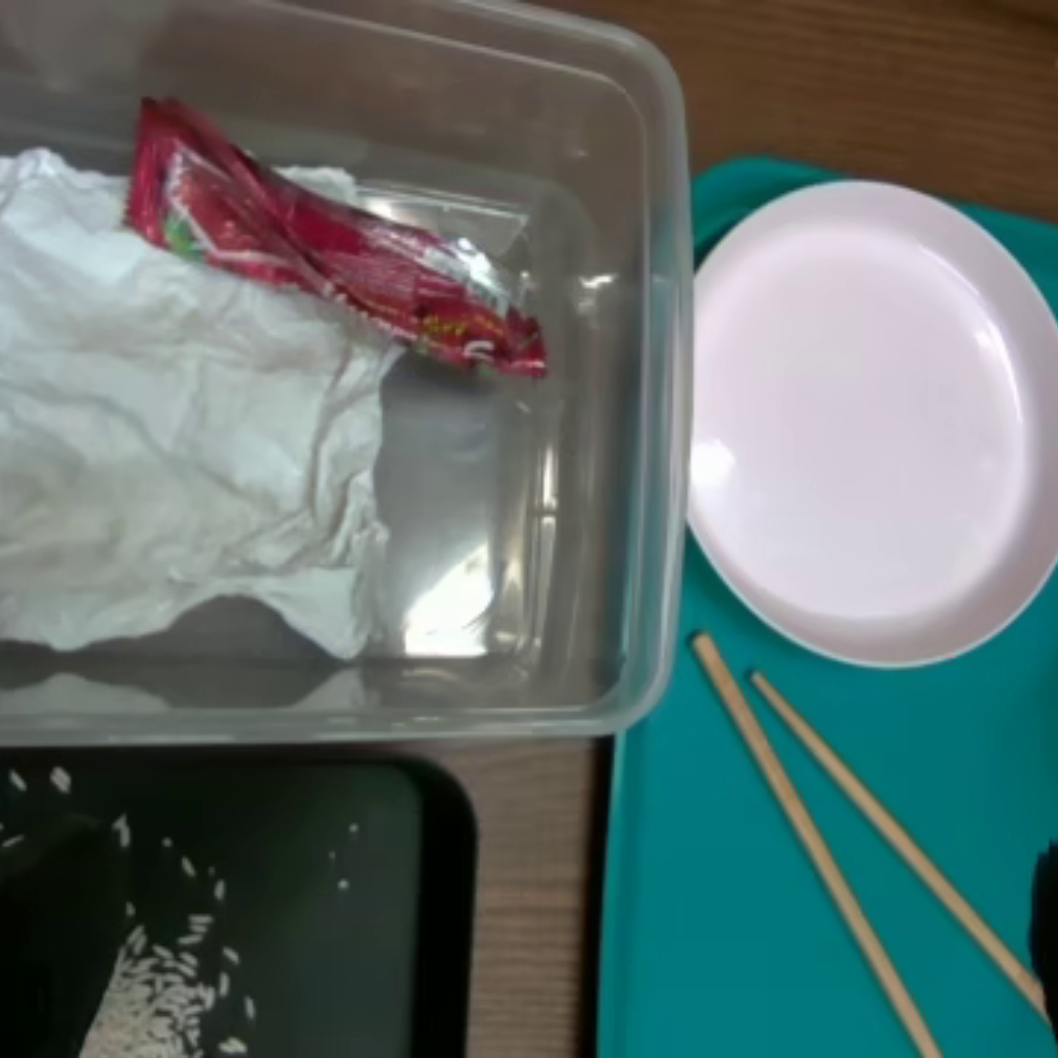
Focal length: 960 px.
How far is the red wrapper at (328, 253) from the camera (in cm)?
27.7
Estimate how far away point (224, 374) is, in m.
0.279
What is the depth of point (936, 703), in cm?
38.6
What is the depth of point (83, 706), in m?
0.254
